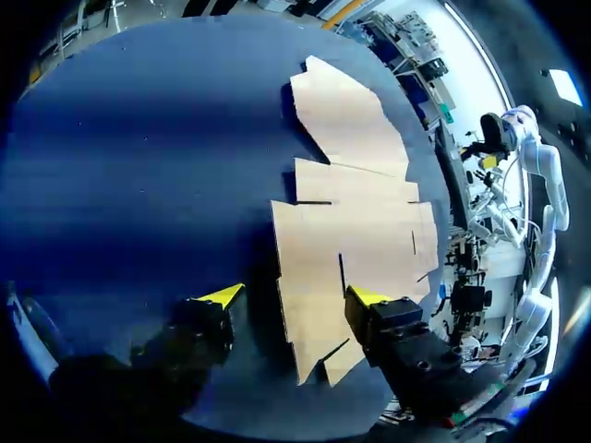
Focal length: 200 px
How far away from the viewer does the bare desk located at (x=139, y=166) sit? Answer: It's about 9.2 centimetres away.
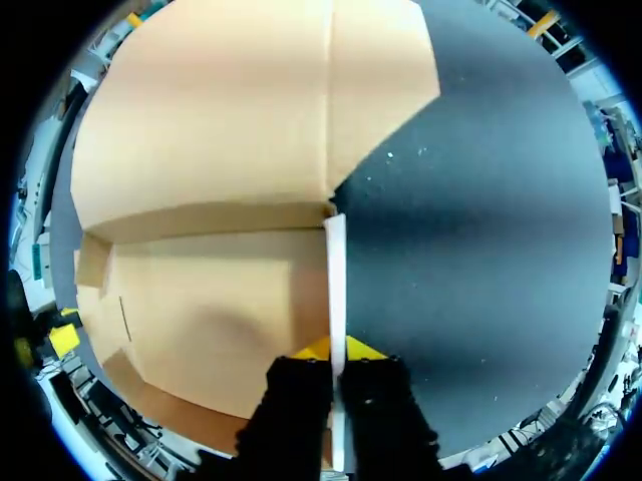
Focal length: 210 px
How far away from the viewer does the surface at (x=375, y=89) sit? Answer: It's about 9.7 centimetres away.
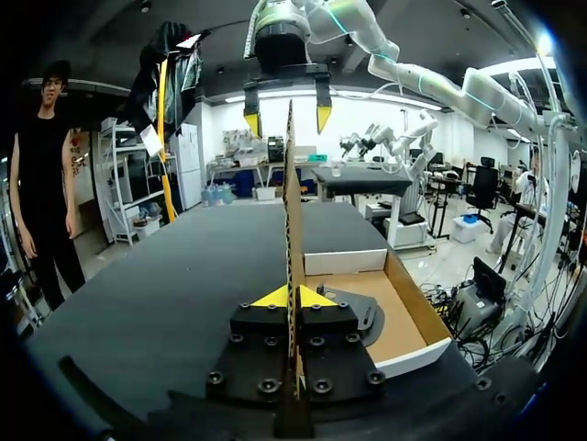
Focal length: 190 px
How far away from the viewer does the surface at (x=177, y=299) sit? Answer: It's about 24.4 centimetres away.
